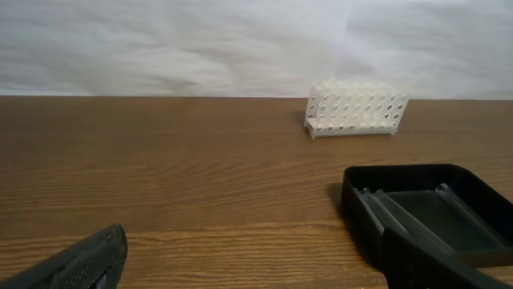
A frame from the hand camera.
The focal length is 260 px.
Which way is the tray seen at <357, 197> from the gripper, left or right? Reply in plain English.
To grasp the tray seen at <357, 197>, the jaws have to slide right.
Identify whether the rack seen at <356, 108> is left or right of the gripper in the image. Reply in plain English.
The rack seen at <356, 108> lies to the gripper's right.
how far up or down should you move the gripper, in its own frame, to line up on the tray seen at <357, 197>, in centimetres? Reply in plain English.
The gripper's vertical error to the tray seen at <357, 197>, expressed in its own frame, is 10.7 cm down.
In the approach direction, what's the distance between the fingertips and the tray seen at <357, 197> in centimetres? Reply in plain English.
In the pointing direction, the distance still to close between the jaws and the tray seen at <357, 197> is 16.8 cm.
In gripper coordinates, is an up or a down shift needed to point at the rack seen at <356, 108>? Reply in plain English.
To aim directly at the rack seen at <356, 108>, the end effector must shift, in its own frame, down.
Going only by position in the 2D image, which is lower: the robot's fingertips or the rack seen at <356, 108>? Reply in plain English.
In the 2D image, the robot's fingertips appear lower than the rack seen at <356, 108>.
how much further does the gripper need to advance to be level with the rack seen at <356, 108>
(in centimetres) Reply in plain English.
The rack seen at <356, 108> lies ahead of the gripper tips, along the gripper axis, by 37.3 cm.
